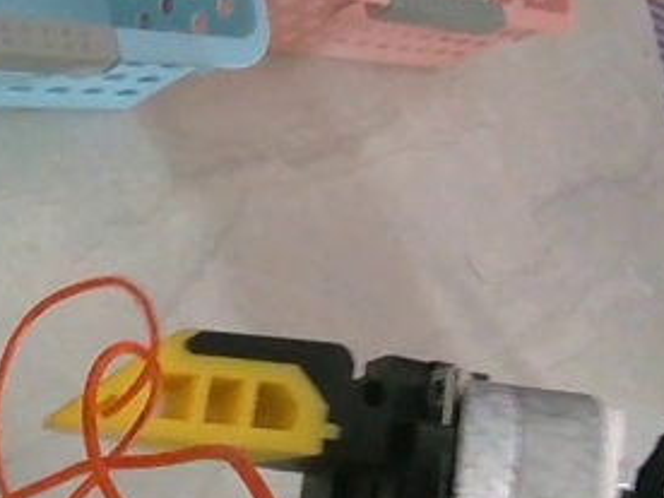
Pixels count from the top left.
Need depth of the surface at 511,32 from the camera. In cm, please. Roughly is fine. 46cm
Which is at less depth: the surface at 174,210 or the surface at 581,97? The surface at 174,210
How far does the camera sit from the surface at 390,460? In cm, please. Roughly is fine. 21cm
